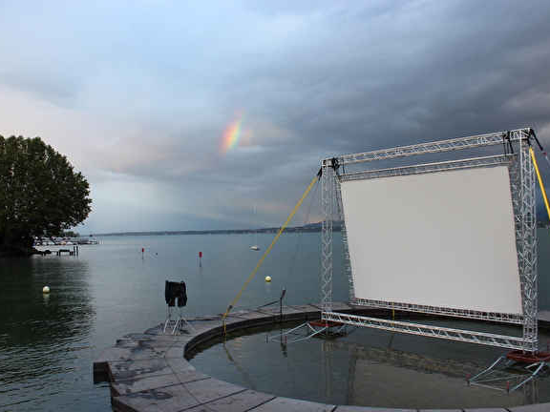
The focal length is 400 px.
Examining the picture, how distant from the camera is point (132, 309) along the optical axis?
1000 inches

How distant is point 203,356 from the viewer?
13.7 meters

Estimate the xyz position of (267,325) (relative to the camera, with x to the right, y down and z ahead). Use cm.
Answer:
(-32, 539, 1781)

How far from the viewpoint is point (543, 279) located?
39.2m

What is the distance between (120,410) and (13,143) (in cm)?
7252

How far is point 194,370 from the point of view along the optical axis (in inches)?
430

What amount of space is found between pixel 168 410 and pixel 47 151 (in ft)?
255

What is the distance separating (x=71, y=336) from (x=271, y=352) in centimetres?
1001

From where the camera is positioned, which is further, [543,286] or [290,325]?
[543,286]

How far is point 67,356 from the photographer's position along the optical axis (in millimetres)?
14762

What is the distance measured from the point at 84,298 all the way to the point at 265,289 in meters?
14.9

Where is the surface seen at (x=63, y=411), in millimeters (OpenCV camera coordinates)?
(-5282, 5143, 9911)

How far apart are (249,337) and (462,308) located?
8.12 m

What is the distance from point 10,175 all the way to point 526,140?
7476 centimetres

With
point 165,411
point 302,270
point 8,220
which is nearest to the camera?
point 165,411

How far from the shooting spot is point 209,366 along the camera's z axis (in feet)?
41.6

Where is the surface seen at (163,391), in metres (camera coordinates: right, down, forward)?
(-2.64, 4.42, 9.42)

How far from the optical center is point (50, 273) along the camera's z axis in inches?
1814

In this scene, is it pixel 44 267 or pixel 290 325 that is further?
pixel 44 267

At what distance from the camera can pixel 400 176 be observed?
50.0 ft

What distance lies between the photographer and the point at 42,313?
2347cm

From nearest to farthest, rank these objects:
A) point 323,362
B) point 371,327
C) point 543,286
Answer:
point 323,362
point 371,327
point 543,286

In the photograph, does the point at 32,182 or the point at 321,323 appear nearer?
the point at 321,323
